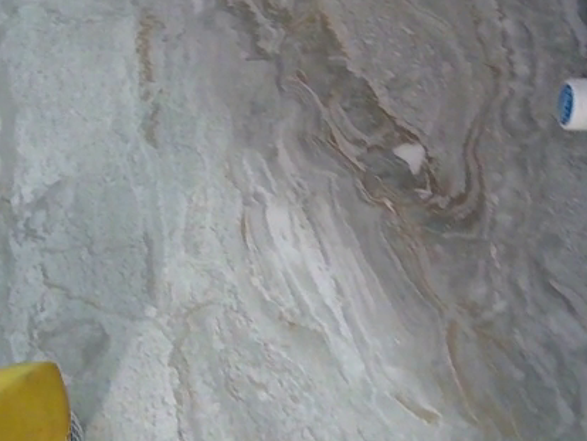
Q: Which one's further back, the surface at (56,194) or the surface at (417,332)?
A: surface at (56,194)
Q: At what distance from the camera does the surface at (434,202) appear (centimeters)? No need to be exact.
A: 33
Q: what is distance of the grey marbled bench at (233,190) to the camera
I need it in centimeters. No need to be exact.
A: 34
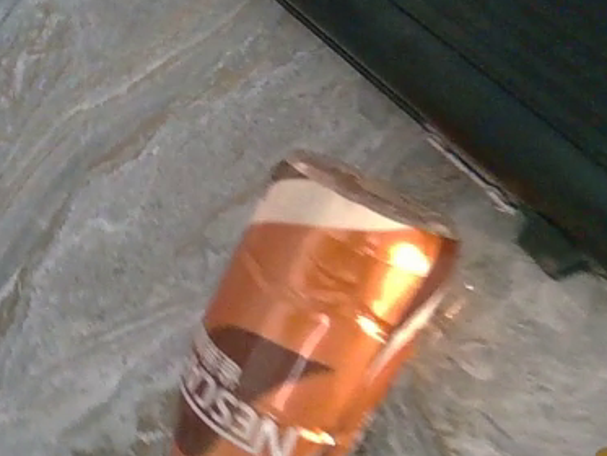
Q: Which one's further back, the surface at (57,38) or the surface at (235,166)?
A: surface at (57,38)
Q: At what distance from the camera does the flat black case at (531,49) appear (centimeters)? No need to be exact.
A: 14
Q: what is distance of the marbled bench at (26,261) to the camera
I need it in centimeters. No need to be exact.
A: 29
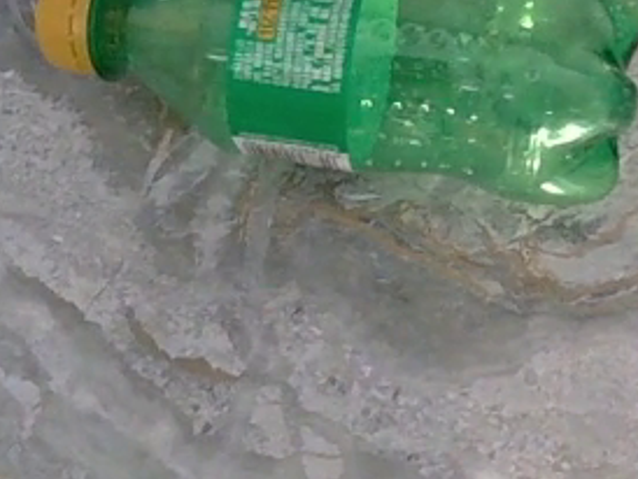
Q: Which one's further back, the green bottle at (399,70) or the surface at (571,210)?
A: surface at (571,210)
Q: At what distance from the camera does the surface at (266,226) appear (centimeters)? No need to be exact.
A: 27
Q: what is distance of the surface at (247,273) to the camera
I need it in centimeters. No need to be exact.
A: 27
